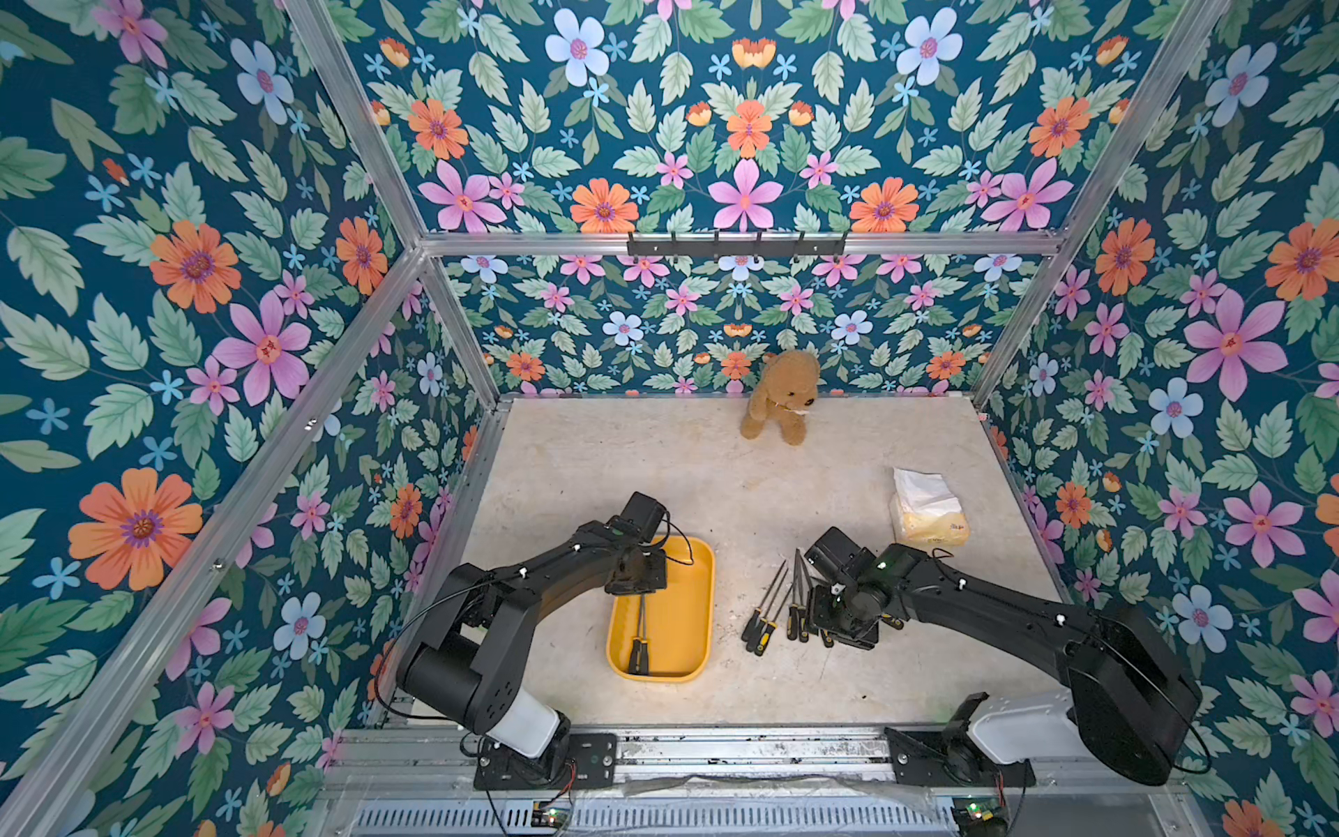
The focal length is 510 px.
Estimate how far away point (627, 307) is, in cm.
108.7
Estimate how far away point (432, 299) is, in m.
1.02
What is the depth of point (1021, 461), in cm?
112.2
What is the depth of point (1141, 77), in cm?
76.6
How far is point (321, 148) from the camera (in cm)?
74.3
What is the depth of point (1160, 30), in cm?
72.5
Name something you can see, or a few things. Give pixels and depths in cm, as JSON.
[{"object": "white ventilation grille", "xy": [371, 818], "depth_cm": 71.4}, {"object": "brown teddy bear", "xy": [785, 393], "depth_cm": 101.8}]
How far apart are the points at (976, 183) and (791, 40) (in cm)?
39.7
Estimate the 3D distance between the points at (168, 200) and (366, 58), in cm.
37.5
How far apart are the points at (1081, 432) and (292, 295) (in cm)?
129.0
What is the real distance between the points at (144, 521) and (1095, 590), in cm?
133.2
